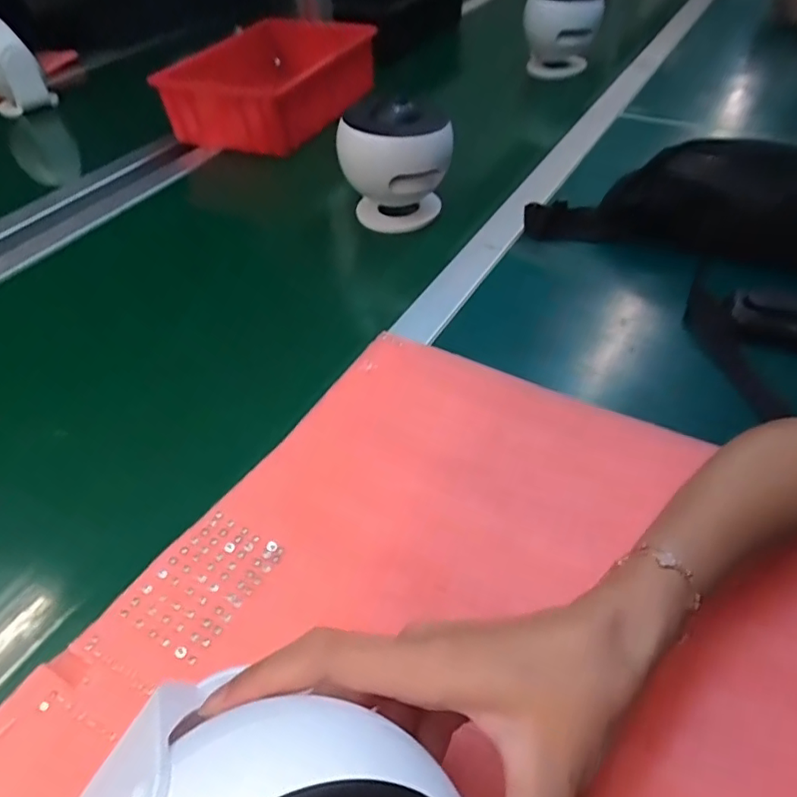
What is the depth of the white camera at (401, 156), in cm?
60.3
